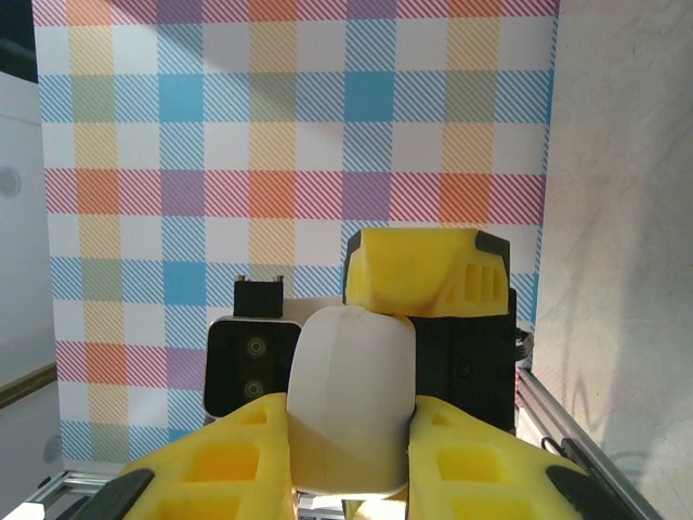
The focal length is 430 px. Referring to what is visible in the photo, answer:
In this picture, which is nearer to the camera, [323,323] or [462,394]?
[323,323]

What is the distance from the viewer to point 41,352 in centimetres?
201.9

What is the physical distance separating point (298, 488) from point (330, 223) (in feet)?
2.35

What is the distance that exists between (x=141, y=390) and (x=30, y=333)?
4.913 feet

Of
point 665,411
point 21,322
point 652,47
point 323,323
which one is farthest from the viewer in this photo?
point 21,322

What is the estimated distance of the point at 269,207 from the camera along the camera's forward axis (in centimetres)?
79.8

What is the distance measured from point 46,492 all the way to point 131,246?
0.56m

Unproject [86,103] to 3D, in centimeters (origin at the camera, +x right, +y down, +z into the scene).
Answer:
(-49.4, -30.6, 81.6)

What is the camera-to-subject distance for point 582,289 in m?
0.55

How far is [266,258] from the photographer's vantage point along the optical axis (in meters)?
0.81

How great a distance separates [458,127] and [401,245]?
2.289 feet

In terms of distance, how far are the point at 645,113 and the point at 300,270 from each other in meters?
0.57

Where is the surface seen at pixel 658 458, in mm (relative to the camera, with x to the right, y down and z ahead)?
(291, 181, 387)

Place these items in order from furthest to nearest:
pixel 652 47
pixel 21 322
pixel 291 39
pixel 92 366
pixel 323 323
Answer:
pixel 21 322 > pixel 92 366 > pixel 291 39 > pixel 652 47 > pixel 323 323

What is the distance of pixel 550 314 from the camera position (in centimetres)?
64.6

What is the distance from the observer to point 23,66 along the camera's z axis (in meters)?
2.04

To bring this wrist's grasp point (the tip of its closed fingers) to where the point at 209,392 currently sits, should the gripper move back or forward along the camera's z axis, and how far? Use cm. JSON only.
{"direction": "forward", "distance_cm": 8.5}

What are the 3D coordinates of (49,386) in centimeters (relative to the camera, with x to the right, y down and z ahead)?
(-142.9, 61.0, 206.1)

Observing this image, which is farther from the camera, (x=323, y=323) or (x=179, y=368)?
(x=179, y=368)

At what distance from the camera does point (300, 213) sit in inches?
31.20

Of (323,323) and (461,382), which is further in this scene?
(461,382)

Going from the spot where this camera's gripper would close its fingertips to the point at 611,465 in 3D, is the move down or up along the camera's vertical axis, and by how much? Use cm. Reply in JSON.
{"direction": "down", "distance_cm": 18.9}

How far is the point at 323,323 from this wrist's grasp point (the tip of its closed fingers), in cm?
2.2

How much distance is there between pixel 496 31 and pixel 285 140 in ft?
1.34

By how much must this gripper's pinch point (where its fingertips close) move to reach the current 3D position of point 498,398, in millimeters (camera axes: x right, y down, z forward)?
(59, 18, 70)

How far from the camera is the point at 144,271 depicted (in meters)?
0.85

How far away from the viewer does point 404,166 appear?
761 millimetres
